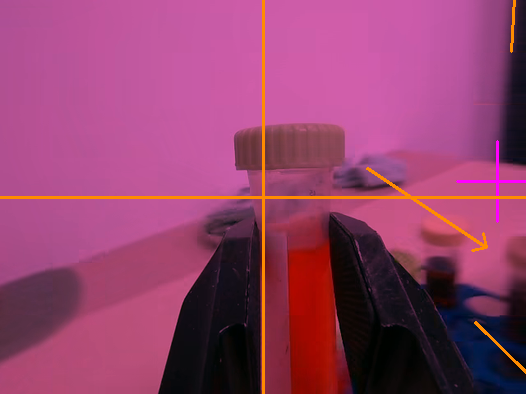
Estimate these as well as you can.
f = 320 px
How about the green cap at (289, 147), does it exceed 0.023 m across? No
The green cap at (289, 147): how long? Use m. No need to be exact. I'd say 0.03 m.
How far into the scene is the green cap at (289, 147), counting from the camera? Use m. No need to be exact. Roughly 0.08 m.
